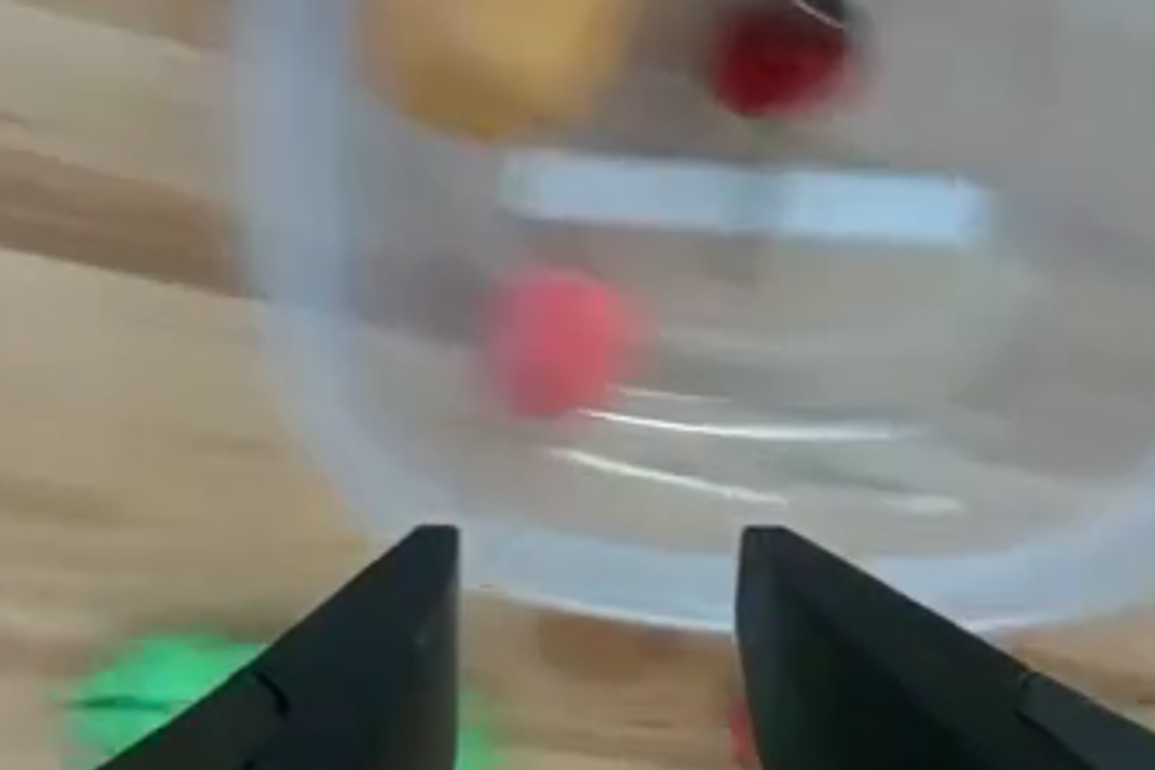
(1) The red cherry at <782, 47> is fixed in place; which horizontal direction should the small pink ball at <558, 348> be shifted to reach it?
Solution: right
(2) Is the small pink ball at <558, 348> too wide for the robot's fingers, which open to 0.054 m?
Solution: no
(3) Take the small pink ball at <558, 348> as the reference point: in the frame, is the red cherry at <782, 47> up or down from it?
Solution: up
